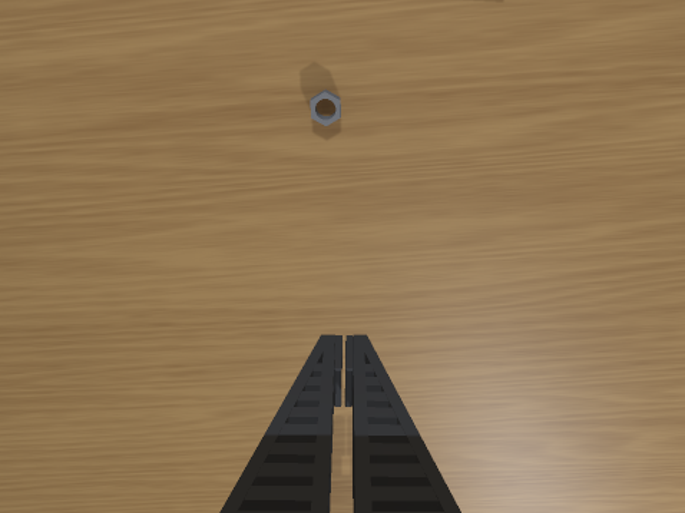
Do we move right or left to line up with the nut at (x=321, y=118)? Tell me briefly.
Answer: To grasp the nut at (x=321, y=118), the jaws have to slide left.
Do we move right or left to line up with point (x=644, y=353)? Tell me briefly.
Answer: To grasp point (x=644, y=353), the jaws have to slide right.
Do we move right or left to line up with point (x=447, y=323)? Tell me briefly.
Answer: To grasp point (x=447, y=323), the jaws have to slide right.
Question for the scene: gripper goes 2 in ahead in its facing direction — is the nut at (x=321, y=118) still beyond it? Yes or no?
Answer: Yes.
